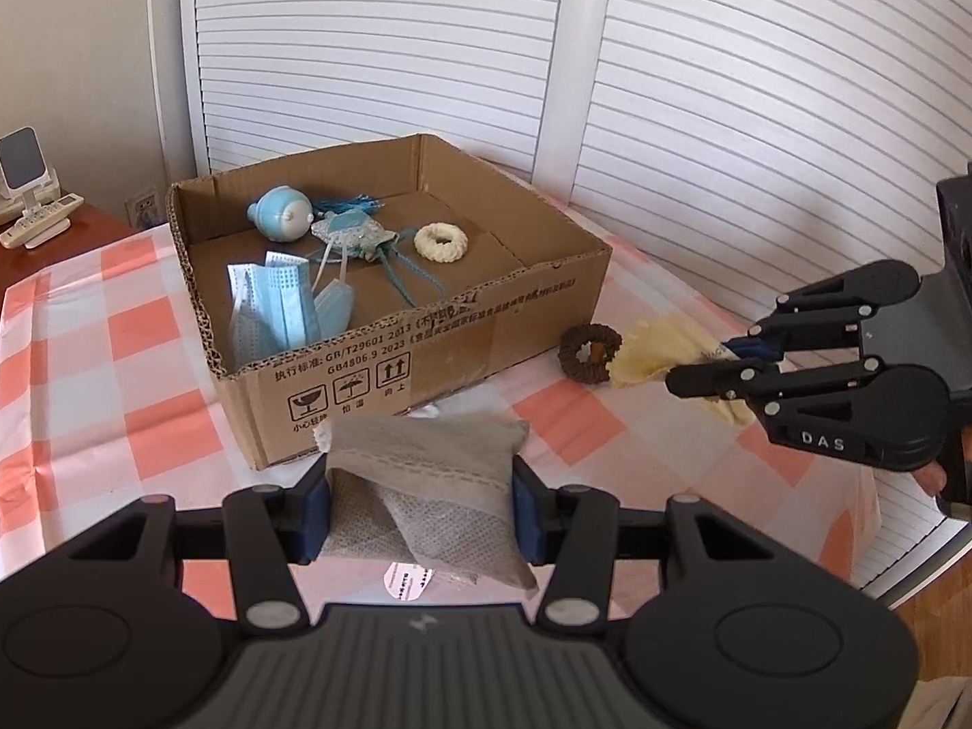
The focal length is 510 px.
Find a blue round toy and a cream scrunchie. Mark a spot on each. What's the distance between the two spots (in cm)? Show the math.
Blue round toy: pixel (282, 214), depth ≈ 38.7 cm
Cream scrunchie: pixel (443, 242), depth ≈ 41.3 cm
Difference in the image plane ≈ 13.0 cm
Depth difference = 41.3 − 38.7 = 2.6 cm
Total distance = √(difference in the image plane² + depth difference²) = √(13.0² + 2.6²) = 13.3 cm
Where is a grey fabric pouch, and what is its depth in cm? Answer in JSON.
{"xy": [428, 487], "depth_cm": 12.6}
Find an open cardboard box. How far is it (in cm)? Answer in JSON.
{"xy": [443, 351], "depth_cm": 28.4}
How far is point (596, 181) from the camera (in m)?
0.534
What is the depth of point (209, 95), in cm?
85.1
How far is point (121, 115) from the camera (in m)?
0.792
